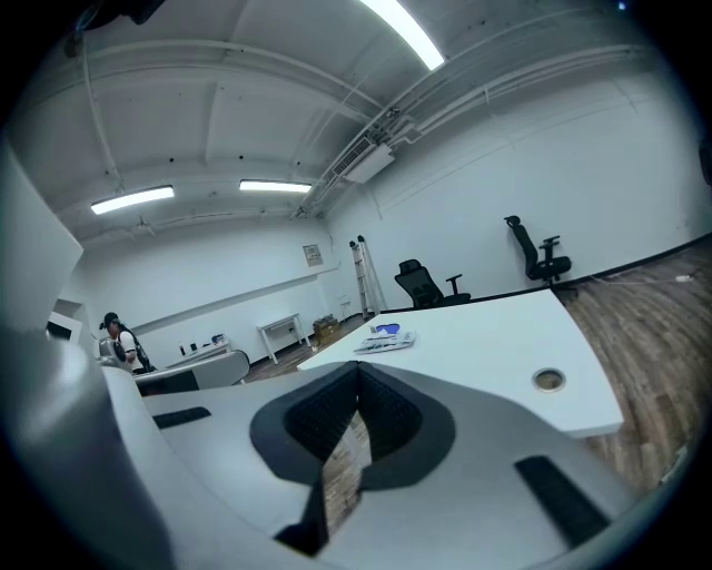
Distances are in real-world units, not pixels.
1. What's the spatial distance between point <316, 184> and point <326, 220>? Roughly is fine.
5 ft
2. Is point <413, 287> located more distant from the camera compared to the pack at <386, 338>? Return a boolean.
true
3. Tell me the distance from the camera to point <326, 220>. Roughly is fine.
14 ft
